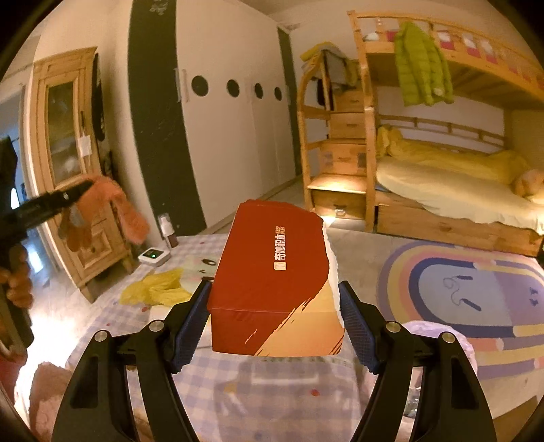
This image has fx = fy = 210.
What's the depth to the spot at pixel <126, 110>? 81.4 cm
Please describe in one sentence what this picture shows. A black gripper holds a reddish-brown object in a bedroom with a wooden bunk bed, tall wardrobe doors and a rug patterned with circles, while a person's dark-sleeved arm is visible at the left edge.
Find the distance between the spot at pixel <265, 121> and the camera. 187.2 cm
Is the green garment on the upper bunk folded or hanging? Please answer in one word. Hanging
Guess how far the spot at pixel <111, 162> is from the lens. 113.2 cm
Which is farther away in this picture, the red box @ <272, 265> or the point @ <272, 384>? The point @ <272, 384>
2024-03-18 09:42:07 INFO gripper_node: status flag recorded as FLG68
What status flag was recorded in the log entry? The recorded status flag was FLG68.
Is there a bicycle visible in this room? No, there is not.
